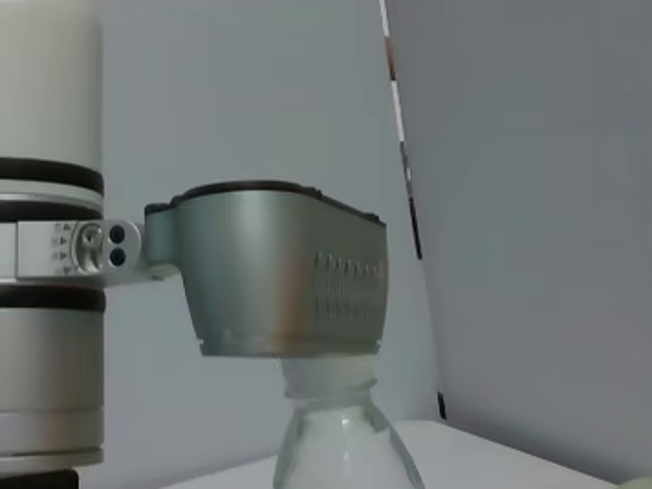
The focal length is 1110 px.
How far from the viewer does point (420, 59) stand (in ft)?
2.801

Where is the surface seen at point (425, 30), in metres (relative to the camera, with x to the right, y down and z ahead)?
(0.075, -0.162, 0.836)

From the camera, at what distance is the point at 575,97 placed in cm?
69.3

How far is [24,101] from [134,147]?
1.677 ft

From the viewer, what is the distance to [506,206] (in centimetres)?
78.5

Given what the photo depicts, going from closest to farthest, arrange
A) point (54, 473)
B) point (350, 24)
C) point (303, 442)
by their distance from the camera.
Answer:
point (54, 473), point (303, 442), point (350, 24)

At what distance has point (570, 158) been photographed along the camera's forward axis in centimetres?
70.9

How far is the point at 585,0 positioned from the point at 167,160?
328 millimetres

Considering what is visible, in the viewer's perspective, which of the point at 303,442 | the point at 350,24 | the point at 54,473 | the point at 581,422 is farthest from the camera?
the point at 350,24

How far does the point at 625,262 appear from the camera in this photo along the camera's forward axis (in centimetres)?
68.3

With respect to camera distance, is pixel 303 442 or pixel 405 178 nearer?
pixel 303 442

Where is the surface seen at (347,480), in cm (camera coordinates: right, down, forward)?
(0.7, 8.0, 37.8)

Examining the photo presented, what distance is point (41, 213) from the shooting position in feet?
1.008

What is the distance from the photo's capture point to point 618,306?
696 millimetres

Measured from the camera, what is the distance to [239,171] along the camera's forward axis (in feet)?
2.794

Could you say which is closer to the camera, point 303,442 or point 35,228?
point 35,228

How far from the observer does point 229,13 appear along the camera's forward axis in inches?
33.09

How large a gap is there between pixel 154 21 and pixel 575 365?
1.276 feet

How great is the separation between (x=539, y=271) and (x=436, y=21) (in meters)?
0.202

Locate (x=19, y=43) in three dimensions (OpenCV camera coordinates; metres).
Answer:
(-0.087, -0.058, 0.312)

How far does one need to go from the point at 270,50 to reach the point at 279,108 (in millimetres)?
46

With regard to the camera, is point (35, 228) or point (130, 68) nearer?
point (35, 228)

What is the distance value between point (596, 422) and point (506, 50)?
0.253 metres
